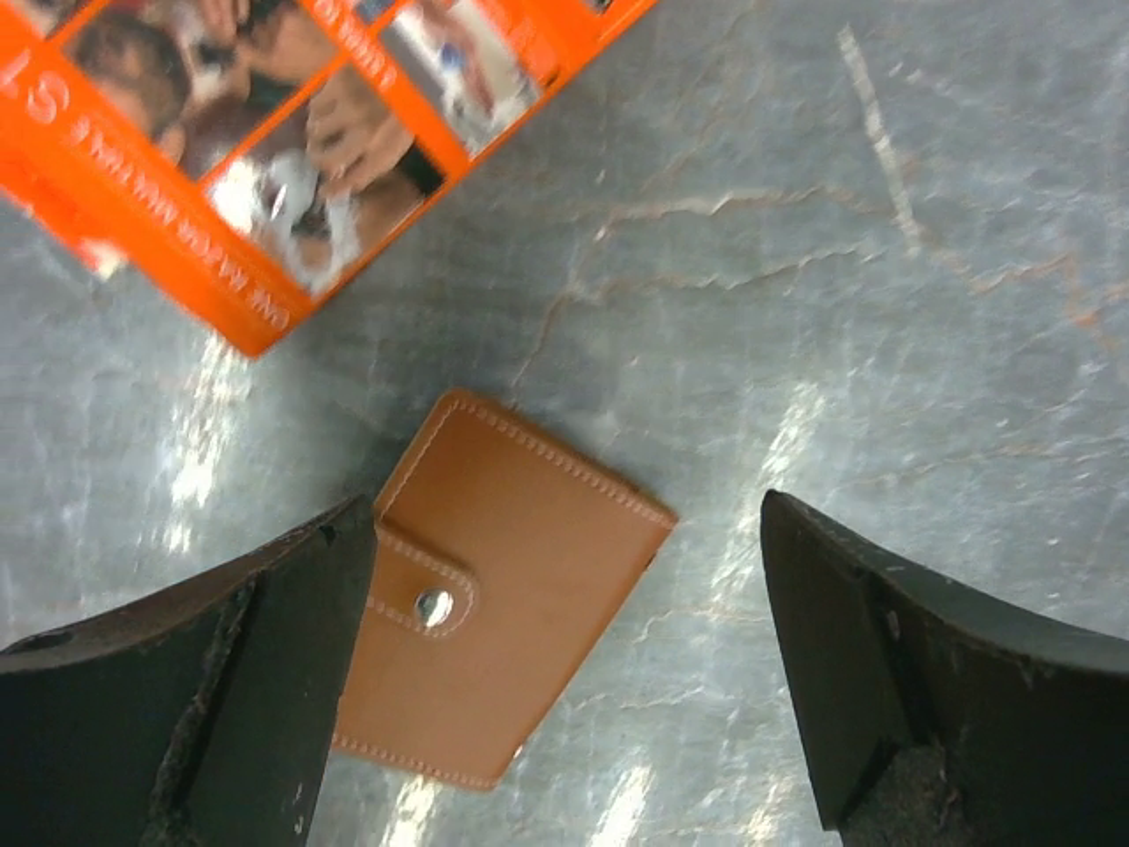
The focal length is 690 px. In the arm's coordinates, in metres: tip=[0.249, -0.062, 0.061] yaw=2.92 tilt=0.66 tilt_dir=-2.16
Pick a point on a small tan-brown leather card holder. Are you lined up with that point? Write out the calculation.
Small tan-brown leather card holder: pixel (515, 546)
Spot straight below the gripper: (527, 462)
Gap right in the picture ≈ -0.004 m
Gap up in the picture ≈ -0.024 m
Picture right, in the arm's axes = (cos(yaw), sin(yaw)) = (cos(2.92), sin(2.92)) = (-0.976, 0.220)
Picture up, in the arm's axes = (-sin(yaw), cos(yaw)) = (-0.220, -0.976)
Move = gap right × picture right + gap up × picture up = -0.004 × (-0.976, 0.220) + (-0.024) × (-0.220, -0.976) = (0.009, 0.023) m
Target = tip + move = (0.249, -0.062) + (0.009, 0.023) = (0.258, -0.039) m
Distance to move = √(0.009² + 0.023²) = 0.025 m
Lined up (within 0.02 m)? 0.025 ≥ 0.02, so no
